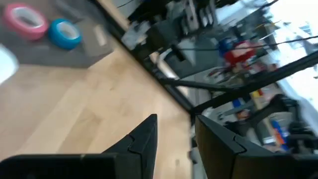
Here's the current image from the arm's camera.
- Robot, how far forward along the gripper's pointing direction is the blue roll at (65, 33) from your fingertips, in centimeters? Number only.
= 27.7
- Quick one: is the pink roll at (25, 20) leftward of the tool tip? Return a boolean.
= True
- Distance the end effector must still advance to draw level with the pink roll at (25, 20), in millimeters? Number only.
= 227
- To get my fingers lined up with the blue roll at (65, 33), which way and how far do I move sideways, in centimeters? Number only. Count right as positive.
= -22.1
